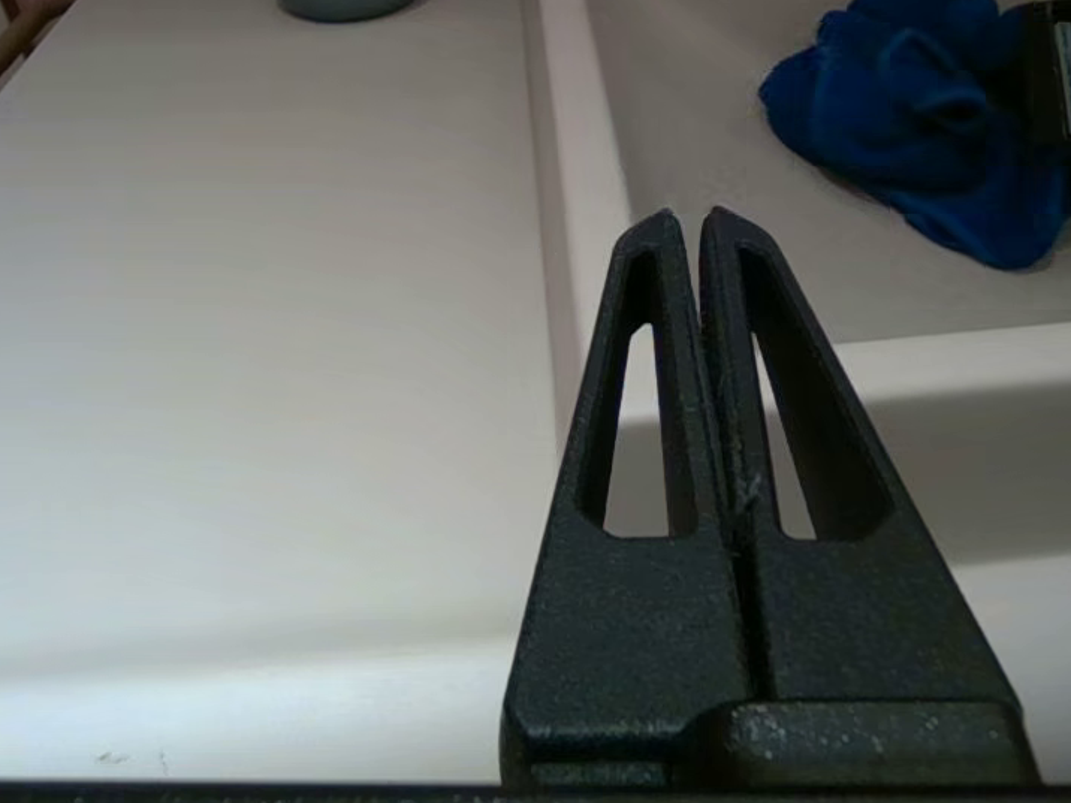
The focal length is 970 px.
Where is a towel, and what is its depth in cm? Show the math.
Location: (917, 108)
Endpoints: (830, 12), (1063, 225)
Span in pixels = √((1063 - 830)² + (225 - 12)²) = 316 px
Real span ≈ 12.3 cm
Depth = focal length × real span / span in pixels = 970 × 12.3 / 316 = 37.8 cm
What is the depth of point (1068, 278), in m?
0.38
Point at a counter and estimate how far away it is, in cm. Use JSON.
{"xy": [94, 334], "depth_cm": 28.1}
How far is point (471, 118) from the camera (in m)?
0.37
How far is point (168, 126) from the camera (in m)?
0.37
